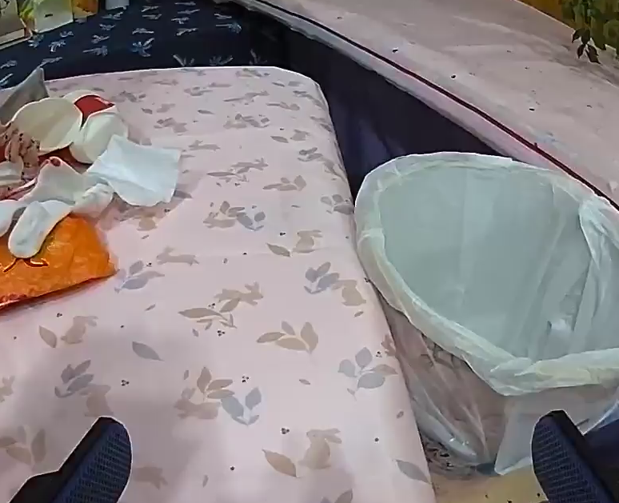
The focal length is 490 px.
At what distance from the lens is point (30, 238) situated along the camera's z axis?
28.5 cm

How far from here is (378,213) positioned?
1.182ft

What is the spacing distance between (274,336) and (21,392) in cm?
15.3

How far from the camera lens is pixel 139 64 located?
809 mm

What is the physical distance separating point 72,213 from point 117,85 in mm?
298

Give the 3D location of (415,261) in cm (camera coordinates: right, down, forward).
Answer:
(10.4, 1.0, 48.0)

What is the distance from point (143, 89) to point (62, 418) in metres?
0.429

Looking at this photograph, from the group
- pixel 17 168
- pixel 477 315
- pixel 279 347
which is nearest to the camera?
pixel 279 347

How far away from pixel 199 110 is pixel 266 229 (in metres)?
0.217

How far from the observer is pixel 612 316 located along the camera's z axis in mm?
361

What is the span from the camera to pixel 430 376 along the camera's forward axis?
30.6 centimetres

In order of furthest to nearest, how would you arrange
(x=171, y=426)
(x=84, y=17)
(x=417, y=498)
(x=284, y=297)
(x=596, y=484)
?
(x=84, y=17)
(x=284, y=297)
(x=171, y=426)
(x=417, y=498)
(x=596, y=484)

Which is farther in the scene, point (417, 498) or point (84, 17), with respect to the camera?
point (84, 17)

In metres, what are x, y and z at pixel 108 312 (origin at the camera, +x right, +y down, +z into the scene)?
(-0.125, 0.036, 0.288)

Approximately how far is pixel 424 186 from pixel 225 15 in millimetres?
731

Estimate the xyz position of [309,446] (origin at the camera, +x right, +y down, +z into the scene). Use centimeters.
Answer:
(-0.1, 9.5, 23.1)

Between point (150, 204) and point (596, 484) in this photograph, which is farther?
point (150, 204)

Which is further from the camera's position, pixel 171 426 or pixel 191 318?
pixel 191 318

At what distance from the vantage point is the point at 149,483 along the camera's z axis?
209 millimetres

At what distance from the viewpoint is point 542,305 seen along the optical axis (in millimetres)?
456

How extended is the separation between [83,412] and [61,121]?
27.6cm

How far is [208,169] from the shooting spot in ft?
1.360

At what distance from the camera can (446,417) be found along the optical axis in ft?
1.050
